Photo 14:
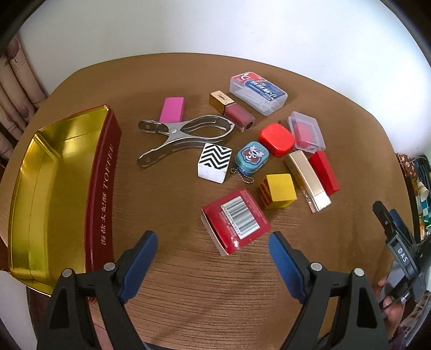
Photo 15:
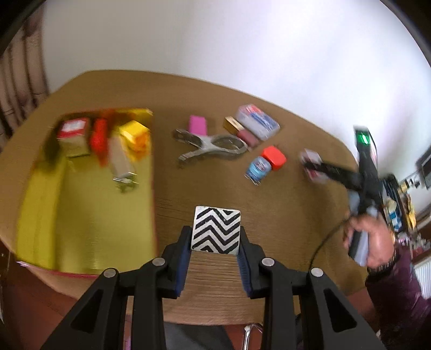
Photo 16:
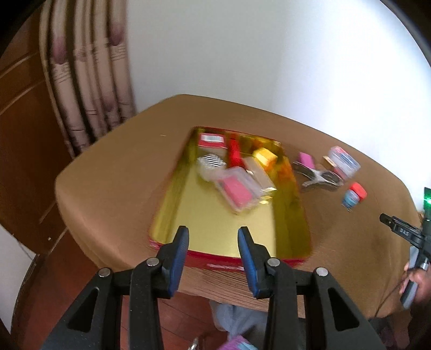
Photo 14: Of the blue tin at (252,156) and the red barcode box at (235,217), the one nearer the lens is the red barcode box.
